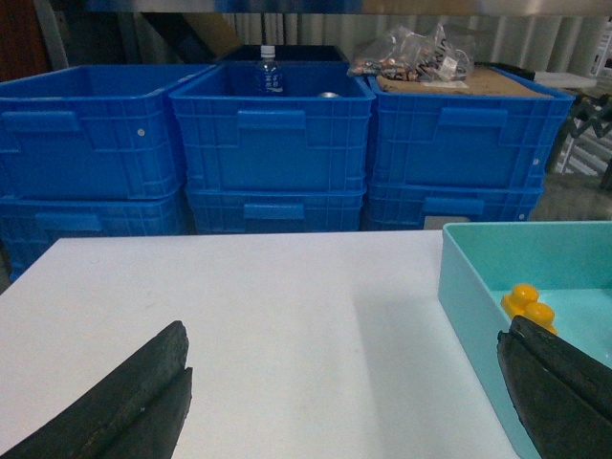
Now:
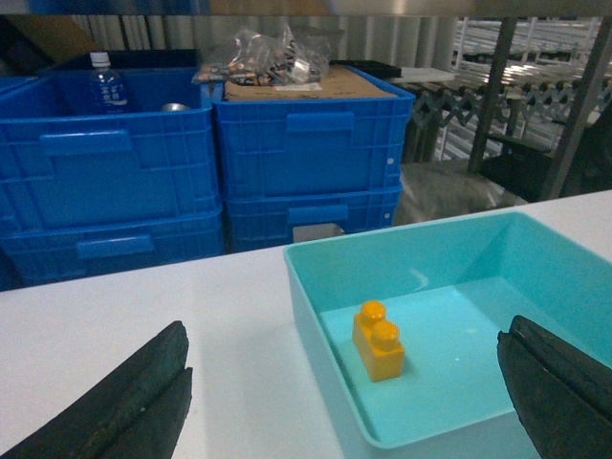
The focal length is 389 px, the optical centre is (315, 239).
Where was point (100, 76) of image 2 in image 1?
[265, 65]
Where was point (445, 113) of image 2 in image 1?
[579, 122]
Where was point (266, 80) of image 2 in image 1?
[414, 76]
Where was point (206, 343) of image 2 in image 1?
[358, 301]
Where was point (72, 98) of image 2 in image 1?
[236, 83]
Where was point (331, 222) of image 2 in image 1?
[463, 215]
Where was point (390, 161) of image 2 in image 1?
[536, 161]
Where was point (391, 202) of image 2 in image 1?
[529, 203]
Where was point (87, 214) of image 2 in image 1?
[256, 181]
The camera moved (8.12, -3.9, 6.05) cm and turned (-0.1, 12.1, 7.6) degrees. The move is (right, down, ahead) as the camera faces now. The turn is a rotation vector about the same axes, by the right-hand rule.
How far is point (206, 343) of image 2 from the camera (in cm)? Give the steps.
In image 1: (358, 301)
Lens distortion: small
Without the rotation = (358, 301) rotated by (0.1, -12.1, -7.6) degrees = (284, 299)
Shift in x = 284 - 206 = 78 px
Pixels from centre = 284 - 315 = -31 px
Depth = (focal length · move right - pixels from centre · move ahead) / shift = (389 · 8.12 - (-31) · 6.05) / 78 = (3158.68 - (-187.55)) / 78 = 3346.23 / 78 = 42.9 cm
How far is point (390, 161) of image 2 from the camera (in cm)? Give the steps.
In image 1: (536, 161)
Lens distortion: small
Without the rotation = (536, 161) rotated by (0.1, -12.1, -7.6) degrees = (427, 146)
Shift in x = 427 - 390 = 37 px
Pixels from centre = 427 - 315 = 112 px
Depth = (focal length · move right - pixels from centre · move ahead) / shift = (389 · 8.12 - 112 · 6.05) / 37 = (3158.68 - 677.6) / 37 = 2481.08 / 37 = 67.1 cm
